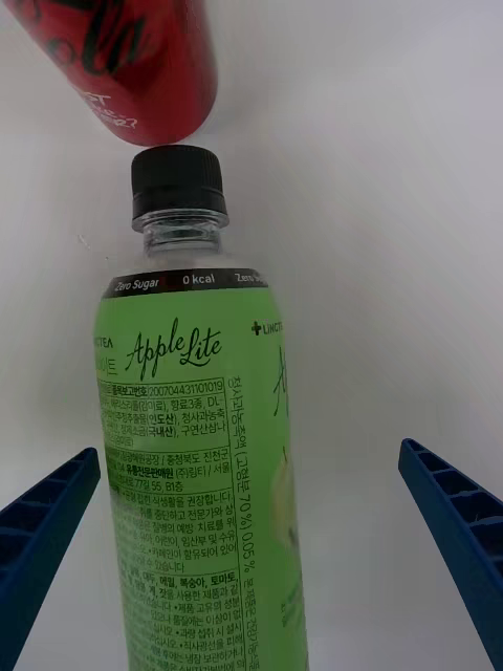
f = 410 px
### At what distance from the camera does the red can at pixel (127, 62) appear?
11.1 centimeters

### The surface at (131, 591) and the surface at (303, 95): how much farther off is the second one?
4.3 centimeters

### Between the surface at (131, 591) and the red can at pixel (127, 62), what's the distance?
15.4 centimeters

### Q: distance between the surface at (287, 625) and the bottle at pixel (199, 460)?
6.5 centimeters

